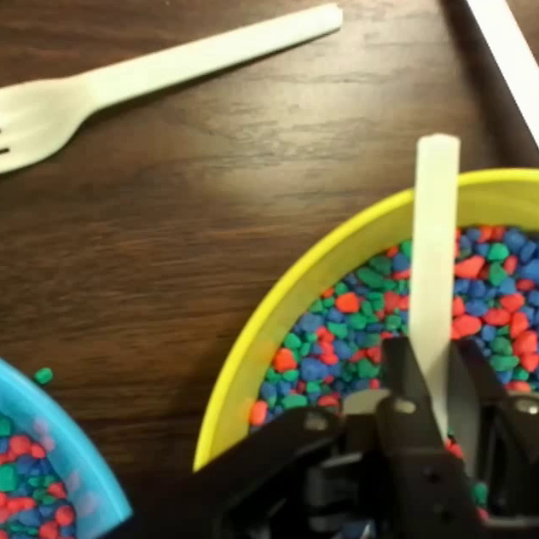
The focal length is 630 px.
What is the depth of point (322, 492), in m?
0.120
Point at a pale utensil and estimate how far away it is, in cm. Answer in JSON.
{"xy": [437, 230], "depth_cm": 16.4}
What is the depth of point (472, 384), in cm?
14.1
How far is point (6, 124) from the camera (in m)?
0.196
